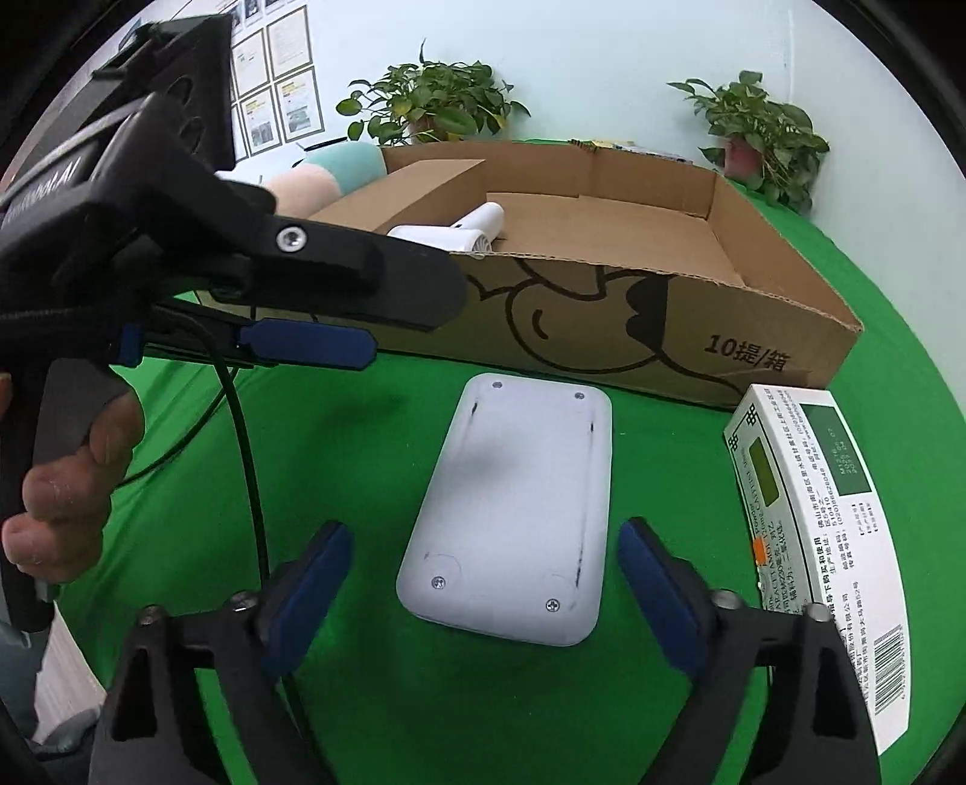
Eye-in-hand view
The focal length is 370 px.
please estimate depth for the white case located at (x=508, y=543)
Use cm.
12.1 cm.
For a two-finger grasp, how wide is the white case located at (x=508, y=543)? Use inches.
2.7 in.
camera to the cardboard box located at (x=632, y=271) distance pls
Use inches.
5.3 in.
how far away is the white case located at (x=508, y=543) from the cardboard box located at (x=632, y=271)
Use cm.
11.7 cm.
